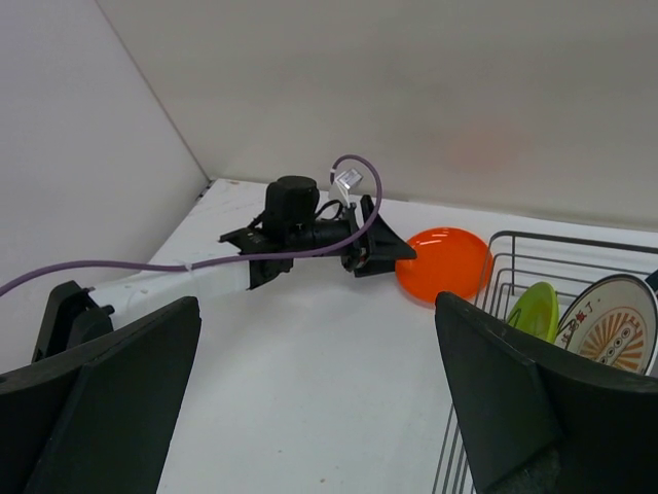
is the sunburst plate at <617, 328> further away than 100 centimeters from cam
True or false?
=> false
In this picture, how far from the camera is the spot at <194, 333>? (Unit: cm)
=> 14.3 centimeters
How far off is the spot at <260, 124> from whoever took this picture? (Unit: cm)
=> 78.4 centimeters
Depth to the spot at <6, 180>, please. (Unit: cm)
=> 64.0 centimeters
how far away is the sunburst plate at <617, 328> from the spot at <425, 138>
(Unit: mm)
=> 381 millimeters
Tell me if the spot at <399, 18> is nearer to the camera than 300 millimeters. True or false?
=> false
